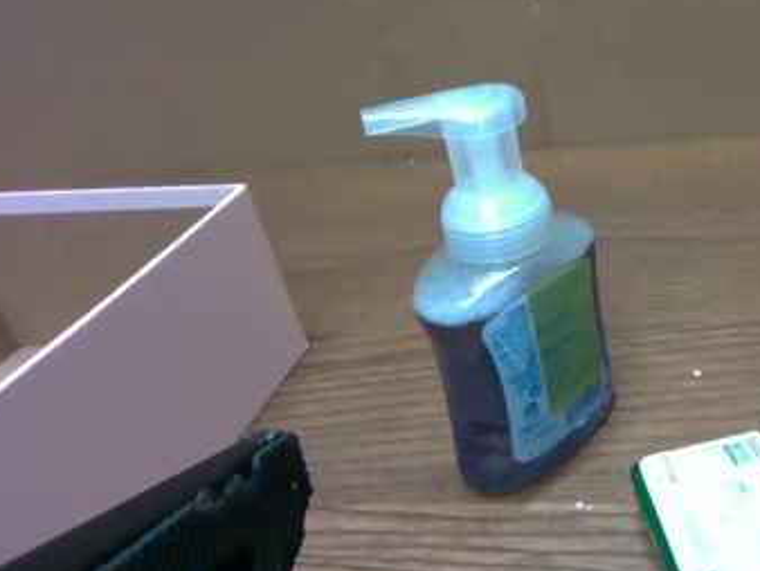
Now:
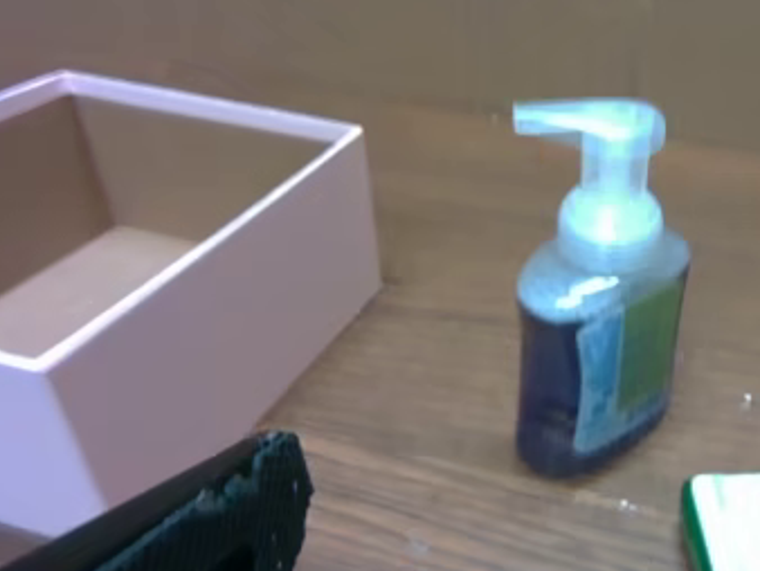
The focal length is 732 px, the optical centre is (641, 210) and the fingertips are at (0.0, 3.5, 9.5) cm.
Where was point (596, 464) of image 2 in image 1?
[546, 472]
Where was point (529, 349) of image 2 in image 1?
[444, 362]
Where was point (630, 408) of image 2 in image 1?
[567, 404]
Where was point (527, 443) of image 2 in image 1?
[466, 466]
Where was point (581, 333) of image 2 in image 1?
[487, 330]
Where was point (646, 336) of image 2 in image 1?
[560, 321]
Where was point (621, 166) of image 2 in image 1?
[490, 149]
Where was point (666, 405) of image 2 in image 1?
[612, 398]
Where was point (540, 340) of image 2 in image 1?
[451, 349]
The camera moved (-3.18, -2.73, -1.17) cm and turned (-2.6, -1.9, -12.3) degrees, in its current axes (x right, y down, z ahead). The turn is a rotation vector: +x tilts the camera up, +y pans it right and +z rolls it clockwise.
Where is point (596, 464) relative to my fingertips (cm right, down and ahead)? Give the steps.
Match in image 1: (546, 472)
Lens distortion: small
With the camera's turn undone = (546, 472) rotated by (2.6, 1.9, 12.3) degrees = (523, 411)
Shift in x = 523 - 596 = -73 px
Pixels from centre = 523 - 641 = -118 px
Depth = (focal length × move right - pixels from centre × move ahead) / shift = (732 × (-3.18) - (-118) × (-1.17)) / (-73) = (-2327.76 - 138.06) / (-73) = -2465.82 / (-73) = 33.8 cm
Right of the camera = (x - centre x) × depth / focal length = (596 - 641) × 33.8 / 732 = -2.1 cm
Down from the camera = (y - centre y) × depth / focal length = (464 - 210) × 33.8 / 732 = 11.7 cm
Offset = (right, down, depth) - fingertips = (-2.1, 11.7, 33.8) - (0.0, 3.5, 9.5) = (-2.1, 8.2, 24.3) cm
Between the fingers? no
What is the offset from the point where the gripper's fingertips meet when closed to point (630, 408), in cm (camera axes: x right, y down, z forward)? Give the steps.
Match in image 1: (567, 404)
Lens distortion: small
With the camera's turn undone = (567, 404) rotated by (2.6, 1.9, 12.3) degrees = (556, 351)
Shift in x = 556 - 630 = -74 px
Pixels from centre = 556 - 641 = -85 px
Depth = (focal length × move right - pixels from centre × move ahead) / shift = (732 × (-3.18) - (-85) × (-1.17)) / (-74) = (-2327.76 - 99.45) / (-74) = -2427.21 / (-74) = 32.8 cm
Right of the camera = (x - centre x) × depth / focal length = (630 - 641) × 32.8 / 732 = -0.5 cm
Down from the camera = (y - centre y) × depth / focal length = (408 - 210) × 32.8 / 732 = 8.9 cm
Offset = (right, down, depth) - fingertips = (-0.5, 8.9, 32.8) - (0.0, 3.5, 9.5) = (-0.5, 5.4, 23.3) cm
Between the fingers? no
